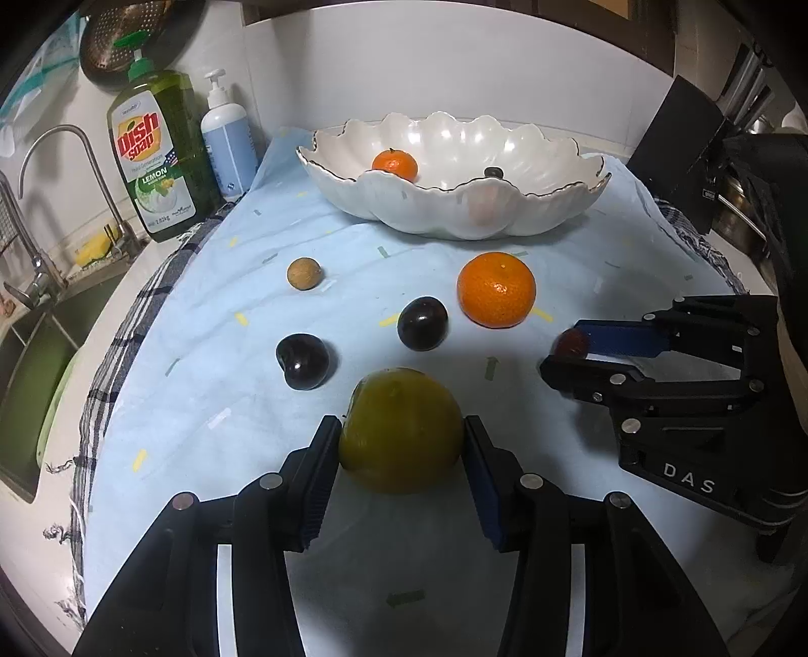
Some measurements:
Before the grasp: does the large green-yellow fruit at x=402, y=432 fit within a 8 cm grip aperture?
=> Yep
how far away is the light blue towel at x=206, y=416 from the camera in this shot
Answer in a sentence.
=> I'd say 13.9 cm.
